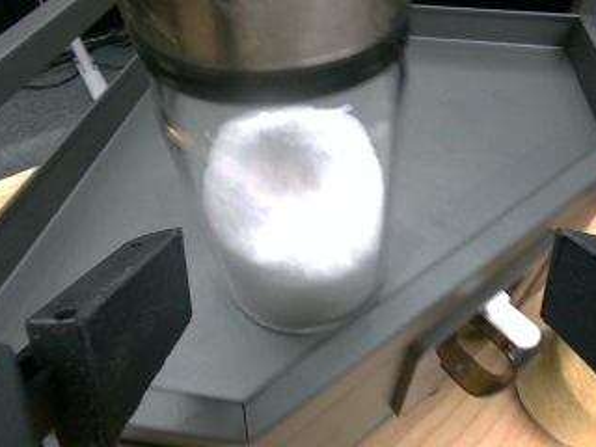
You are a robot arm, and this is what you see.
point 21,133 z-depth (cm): 157.4
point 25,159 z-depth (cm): 146.5
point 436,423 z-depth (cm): 22.2
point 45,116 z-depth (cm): 165.3
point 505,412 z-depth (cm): 22.4
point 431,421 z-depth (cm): 22.2
